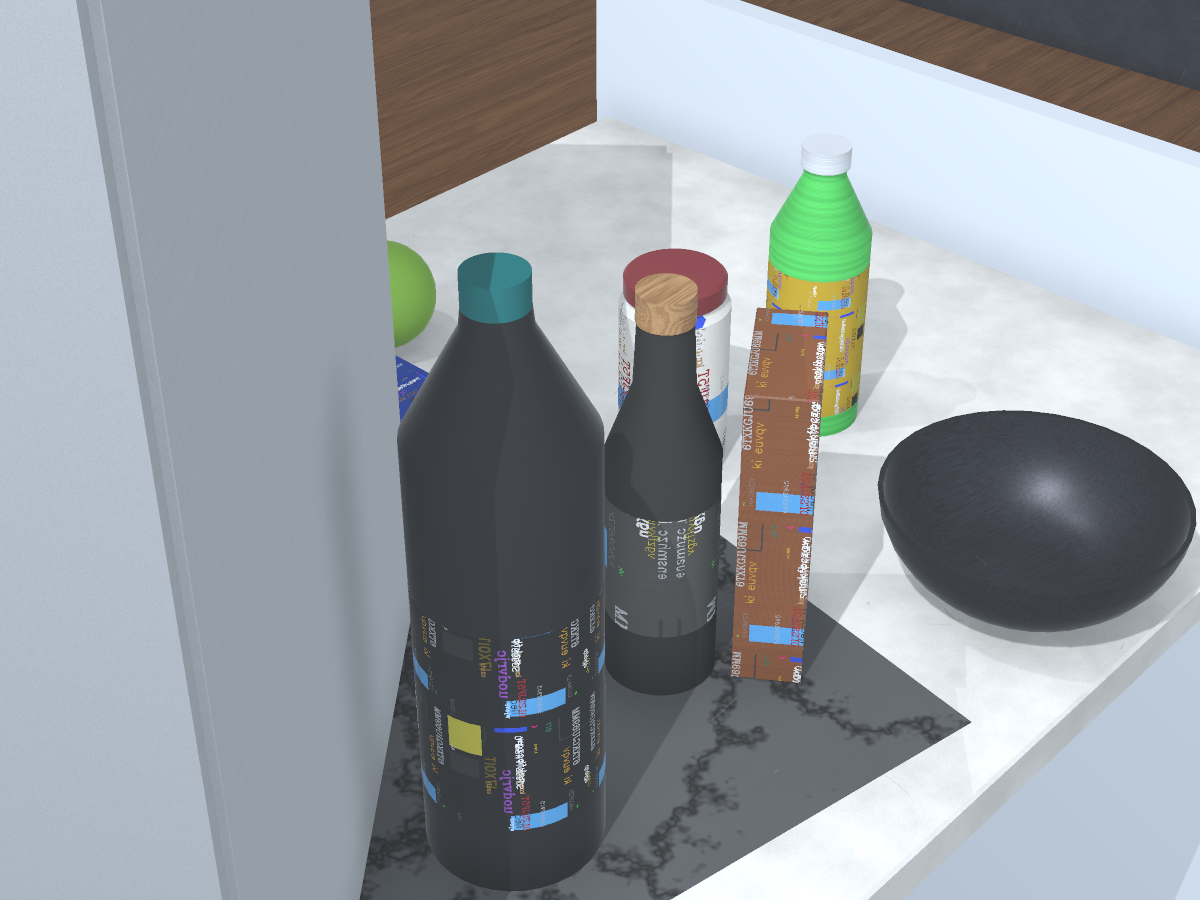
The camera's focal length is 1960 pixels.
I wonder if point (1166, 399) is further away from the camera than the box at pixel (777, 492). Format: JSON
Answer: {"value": true}
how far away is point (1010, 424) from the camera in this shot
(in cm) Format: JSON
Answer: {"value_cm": 115.9}
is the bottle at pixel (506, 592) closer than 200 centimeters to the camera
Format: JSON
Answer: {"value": true}
